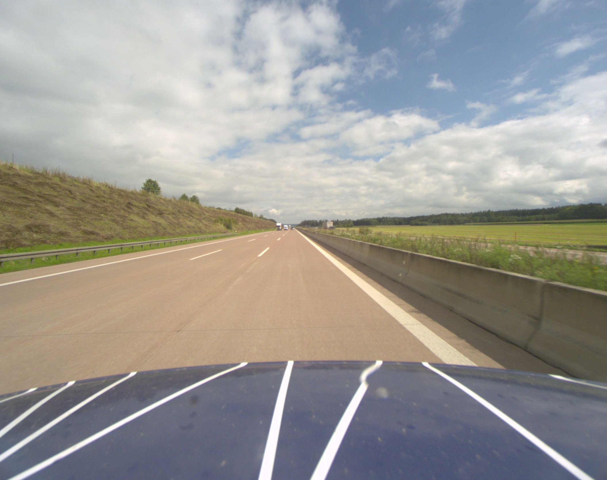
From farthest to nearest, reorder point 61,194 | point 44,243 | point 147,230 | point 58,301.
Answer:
point 147,230, point 61,194, point 44,243, point 58,301

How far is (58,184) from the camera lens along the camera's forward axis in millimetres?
27255

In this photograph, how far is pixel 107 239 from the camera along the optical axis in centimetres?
2335

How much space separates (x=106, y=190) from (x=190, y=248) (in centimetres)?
2423

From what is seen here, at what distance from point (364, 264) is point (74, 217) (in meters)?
26.9

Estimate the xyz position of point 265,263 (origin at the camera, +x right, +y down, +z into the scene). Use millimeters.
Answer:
(-1780, 1076, 12097)

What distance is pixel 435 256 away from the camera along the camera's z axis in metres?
6.97

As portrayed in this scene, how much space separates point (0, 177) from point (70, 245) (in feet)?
35.9

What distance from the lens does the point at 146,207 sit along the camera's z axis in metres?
40.0

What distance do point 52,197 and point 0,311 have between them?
25940 mm

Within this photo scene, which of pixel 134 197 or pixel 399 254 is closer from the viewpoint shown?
pixel 399 254

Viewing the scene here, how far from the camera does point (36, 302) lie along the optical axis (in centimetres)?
631

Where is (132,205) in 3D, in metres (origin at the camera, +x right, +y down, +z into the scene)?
(-25.03, -4.97, 36.86)

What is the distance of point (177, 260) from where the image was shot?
14163 mm

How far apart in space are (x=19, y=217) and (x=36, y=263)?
7.23 metres

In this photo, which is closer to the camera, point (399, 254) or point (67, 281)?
point (399, 254)

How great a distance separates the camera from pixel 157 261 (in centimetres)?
1397

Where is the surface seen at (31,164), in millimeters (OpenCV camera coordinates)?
(-29415, -8058, 26548)

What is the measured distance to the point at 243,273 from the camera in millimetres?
9733

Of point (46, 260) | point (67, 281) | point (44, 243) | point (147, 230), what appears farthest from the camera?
point (147, 230)

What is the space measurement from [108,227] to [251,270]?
2373cm

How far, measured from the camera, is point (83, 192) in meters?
30.2

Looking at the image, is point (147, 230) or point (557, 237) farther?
point (557, 237)
